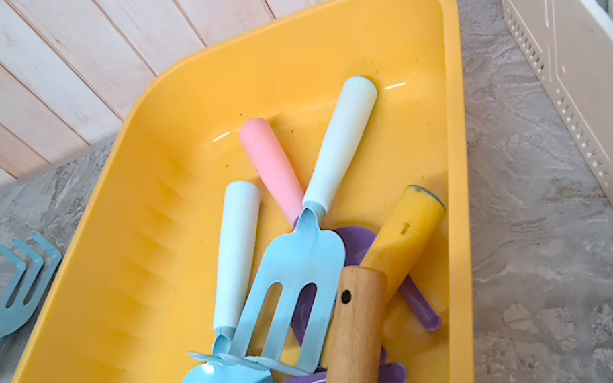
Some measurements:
Input: quick check: pixel (139, 22) or the yellow storage box @ (107, 293) closer to cam?
Output: The yellow storage box @ (107, 293)
Input: Find how much deeper pixel (196, 166) is than pixel (575, 271) in this image. Round it. Say it as you would aloud.
Output: Eighteen centimetres
Input: How much extra depth does pixel (31, 154) have over pixel (407, 202)? Round it. Say it as you would aloud.
Output: Thirty-nine centimetres
Input: What's the distance from my viewpoint to pixel (581, 227)? Round it. Say it as you would aloud.
Output: Twenty-two centimetres
Input: Camera distance of pixel (486, 291)? Round it. Say it as you would aloud.
Output: Twenty-two centimetres
Input: Tell me how far it is between the yellow storage box @ (107, 293) and pixel (486, 291). Round it. Say it as you would aloud.
Output: Twenty-four centimetres
